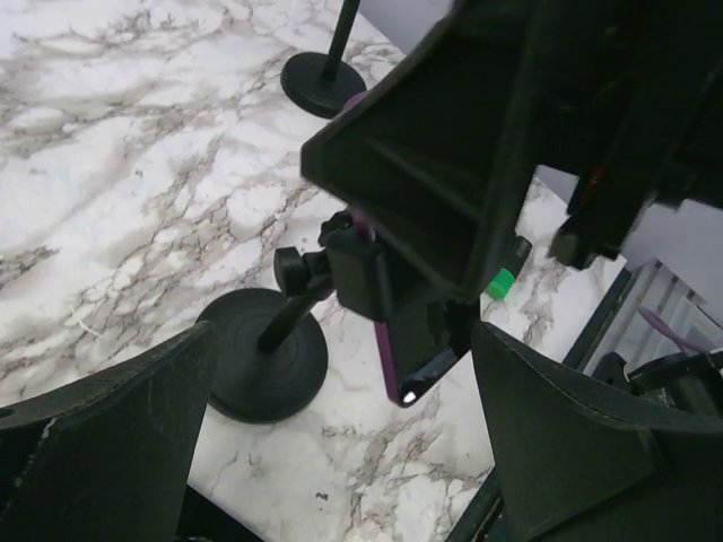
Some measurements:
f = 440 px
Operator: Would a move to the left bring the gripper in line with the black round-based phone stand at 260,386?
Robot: yes
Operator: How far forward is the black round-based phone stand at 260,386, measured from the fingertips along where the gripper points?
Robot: 7.3 cm
